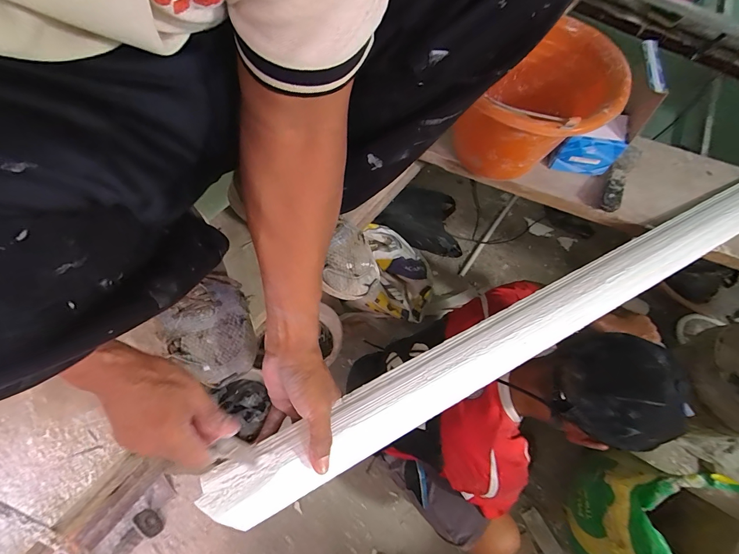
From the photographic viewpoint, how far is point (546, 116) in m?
0.429

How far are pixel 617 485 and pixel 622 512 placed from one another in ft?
0.175

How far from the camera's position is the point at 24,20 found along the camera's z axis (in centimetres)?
14.8

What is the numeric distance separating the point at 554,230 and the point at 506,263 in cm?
28.5

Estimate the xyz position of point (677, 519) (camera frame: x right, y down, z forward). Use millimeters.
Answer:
(858, 678, 955)

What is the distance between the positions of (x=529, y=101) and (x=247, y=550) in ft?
4.408

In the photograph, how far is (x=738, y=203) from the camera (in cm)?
53.7

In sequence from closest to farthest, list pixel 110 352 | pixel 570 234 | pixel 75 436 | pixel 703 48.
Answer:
1. pixel 110 352
2. pixel 75 436
3. pixel 703 48
4. pixel 570 234

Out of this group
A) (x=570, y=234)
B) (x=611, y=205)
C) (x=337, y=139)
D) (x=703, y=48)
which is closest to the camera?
(x=337, y=139)

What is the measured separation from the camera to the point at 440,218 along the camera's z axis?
1512mm

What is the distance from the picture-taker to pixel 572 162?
591mm

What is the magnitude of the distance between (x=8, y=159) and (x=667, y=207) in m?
0.784

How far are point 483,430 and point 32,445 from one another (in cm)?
64.0

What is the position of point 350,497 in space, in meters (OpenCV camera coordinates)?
(-0.059, 0.688, 1.070)

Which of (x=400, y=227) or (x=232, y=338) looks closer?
(x=232, y=338)

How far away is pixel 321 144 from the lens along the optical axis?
277mm

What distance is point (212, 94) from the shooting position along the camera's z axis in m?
0.286

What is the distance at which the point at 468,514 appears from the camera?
2.486 ft

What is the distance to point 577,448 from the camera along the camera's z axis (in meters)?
1.080

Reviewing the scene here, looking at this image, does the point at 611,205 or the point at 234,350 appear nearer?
the point at 234,350

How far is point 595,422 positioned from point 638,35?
4.029 feet

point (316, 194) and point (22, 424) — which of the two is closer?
point (316, 194)

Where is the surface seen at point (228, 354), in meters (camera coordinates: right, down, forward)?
(-0.178, 0.098, 0.434)
